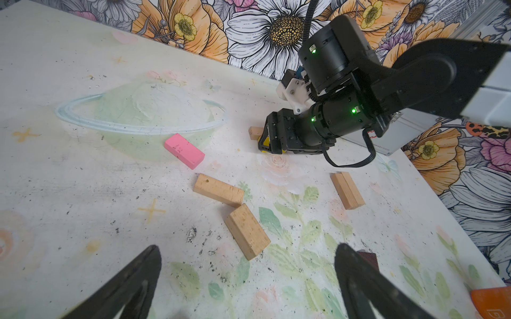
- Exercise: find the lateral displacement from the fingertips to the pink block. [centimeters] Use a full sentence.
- For the fingers to line up with the pink block, the hand should shift 9.3 cm left.
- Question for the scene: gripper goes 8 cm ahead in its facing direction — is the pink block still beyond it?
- Yep.
